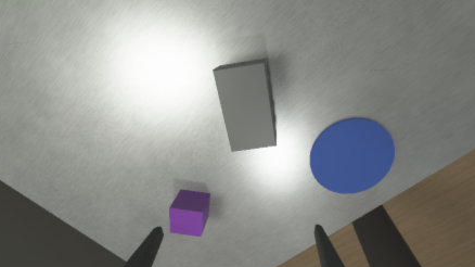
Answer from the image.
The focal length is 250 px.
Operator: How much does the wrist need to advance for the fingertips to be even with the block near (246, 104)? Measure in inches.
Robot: 6.0 in along the approach axis.
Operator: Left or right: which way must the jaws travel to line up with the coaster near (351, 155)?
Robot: I'd say right.
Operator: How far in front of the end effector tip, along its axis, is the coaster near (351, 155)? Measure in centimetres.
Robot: Around 17.5 cm forward.
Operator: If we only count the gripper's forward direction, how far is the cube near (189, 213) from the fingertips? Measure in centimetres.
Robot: 14.4 cm from the fingertips.
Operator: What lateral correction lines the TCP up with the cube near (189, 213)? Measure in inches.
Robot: 3.1 in left to line up with the cube near (189, 213).
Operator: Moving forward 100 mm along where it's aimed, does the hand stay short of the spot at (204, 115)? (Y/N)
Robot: Y
